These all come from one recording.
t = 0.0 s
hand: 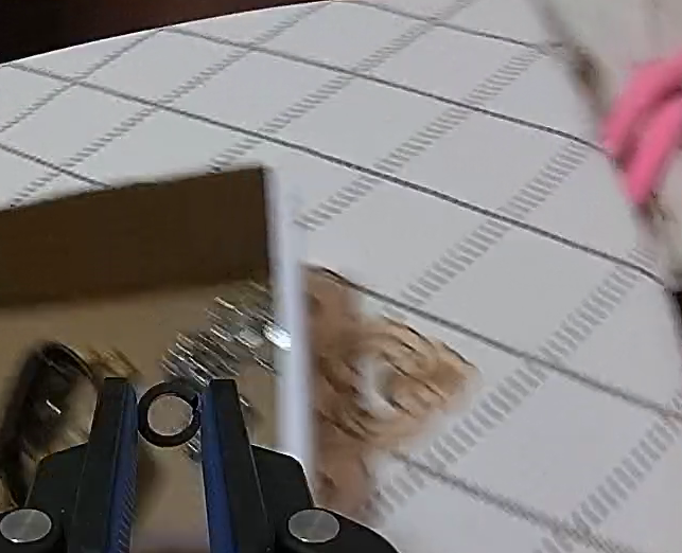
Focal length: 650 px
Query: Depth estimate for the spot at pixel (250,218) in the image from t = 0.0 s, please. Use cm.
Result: 24.0
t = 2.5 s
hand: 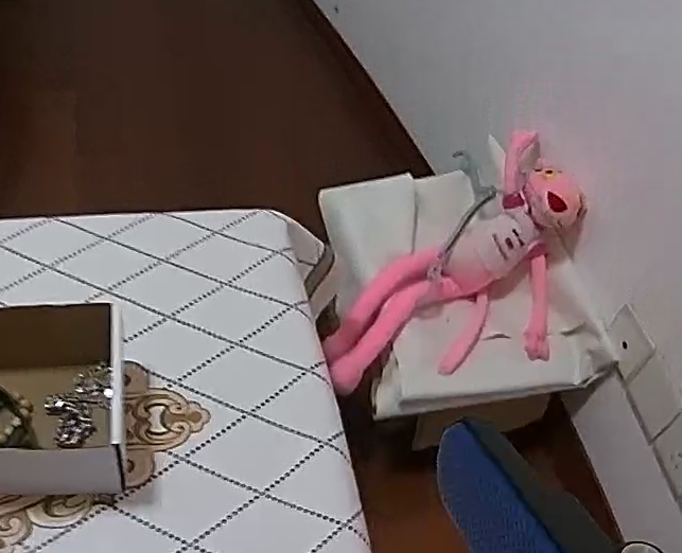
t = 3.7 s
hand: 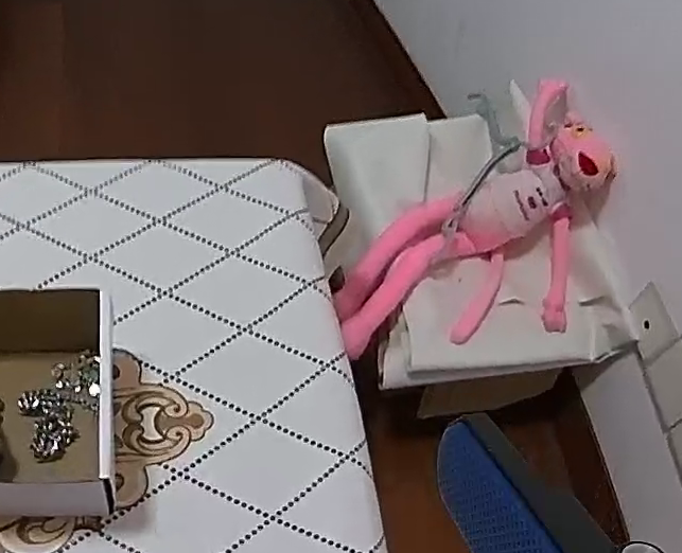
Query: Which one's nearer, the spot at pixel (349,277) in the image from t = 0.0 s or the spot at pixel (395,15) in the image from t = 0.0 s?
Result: spot at pixel (349,277) in the image from t = 0.0 s
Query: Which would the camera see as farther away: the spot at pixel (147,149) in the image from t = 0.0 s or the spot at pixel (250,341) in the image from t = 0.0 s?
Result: spot at pixel (147,149) in the image from t = 0.0 s
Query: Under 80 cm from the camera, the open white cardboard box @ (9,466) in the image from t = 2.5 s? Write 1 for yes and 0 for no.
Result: 1
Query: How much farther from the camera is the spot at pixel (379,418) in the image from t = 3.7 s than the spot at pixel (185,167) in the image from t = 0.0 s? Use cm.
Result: 61.0
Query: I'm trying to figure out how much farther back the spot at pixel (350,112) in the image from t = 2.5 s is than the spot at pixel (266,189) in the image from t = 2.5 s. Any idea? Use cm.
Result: 26.8
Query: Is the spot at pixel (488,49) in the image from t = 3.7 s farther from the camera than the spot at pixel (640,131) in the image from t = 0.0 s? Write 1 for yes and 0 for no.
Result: 1
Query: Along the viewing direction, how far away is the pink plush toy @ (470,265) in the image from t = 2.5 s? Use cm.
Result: 95.1
